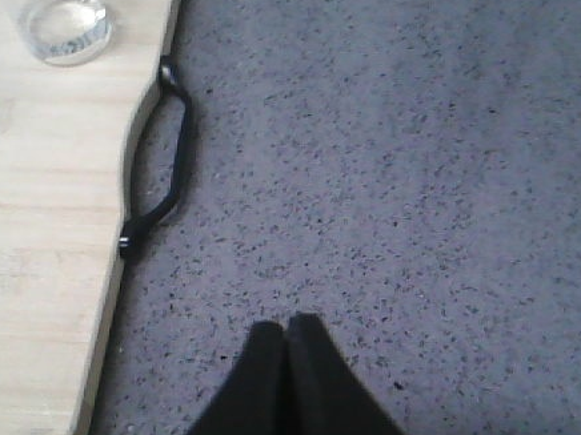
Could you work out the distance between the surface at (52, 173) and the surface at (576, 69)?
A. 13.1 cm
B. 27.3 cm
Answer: B
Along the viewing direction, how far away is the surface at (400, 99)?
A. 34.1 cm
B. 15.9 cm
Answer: A
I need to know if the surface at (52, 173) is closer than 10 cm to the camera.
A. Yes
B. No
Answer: B
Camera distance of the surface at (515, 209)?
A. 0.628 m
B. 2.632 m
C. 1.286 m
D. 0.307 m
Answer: D
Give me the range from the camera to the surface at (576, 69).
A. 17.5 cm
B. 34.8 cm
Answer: B
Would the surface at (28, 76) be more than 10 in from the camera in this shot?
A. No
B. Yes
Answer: B
